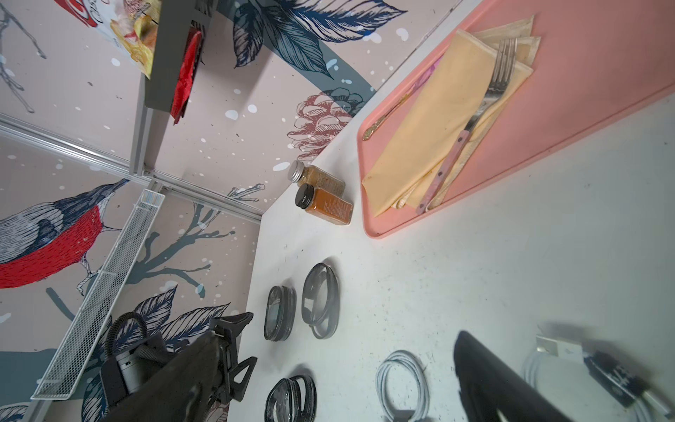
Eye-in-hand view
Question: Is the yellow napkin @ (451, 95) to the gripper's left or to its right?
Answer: Right

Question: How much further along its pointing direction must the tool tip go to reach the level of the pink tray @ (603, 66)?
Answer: 7.6 in

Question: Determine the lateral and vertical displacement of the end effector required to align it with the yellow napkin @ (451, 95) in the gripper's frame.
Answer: Right: 6.5 in, up: 2.8 in

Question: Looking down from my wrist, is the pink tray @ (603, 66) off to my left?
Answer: No

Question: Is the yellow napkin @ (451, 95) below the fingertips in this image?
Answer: No

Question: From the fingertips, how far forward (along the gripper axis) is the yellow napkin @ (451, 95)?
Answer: 12.4 in

